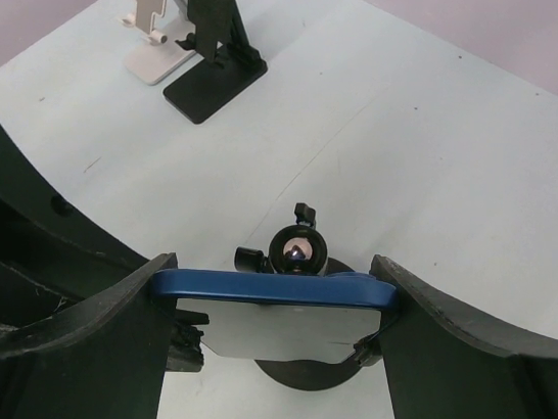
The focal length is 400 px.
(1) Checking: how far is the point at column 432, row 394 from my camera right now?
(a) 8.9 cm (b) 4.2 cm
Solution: a
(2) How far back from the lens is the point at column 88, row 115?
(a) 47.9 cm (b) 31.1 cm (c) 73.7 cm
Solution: a
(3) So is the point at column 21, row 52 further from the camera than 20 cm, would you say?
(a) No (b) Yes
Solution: b
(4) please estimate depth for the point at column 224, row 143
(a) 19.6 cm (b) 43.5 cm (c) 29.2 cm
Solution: b
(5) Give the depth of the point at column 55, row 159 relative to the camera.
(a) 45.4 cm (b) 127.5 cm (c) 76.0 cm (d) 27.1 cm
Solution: a
